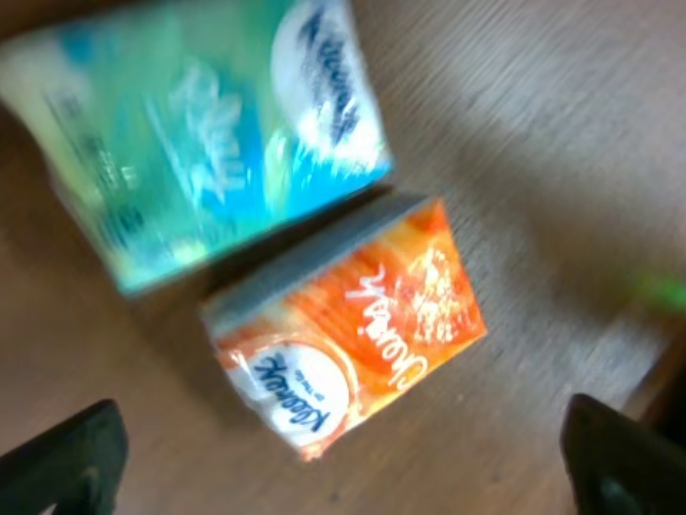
[request] Forward distance along the gripper's pointing direction, fingertips to the orange pack at (332, 345)?
[reply] The orange pack at (332, 345): 1.3 in.
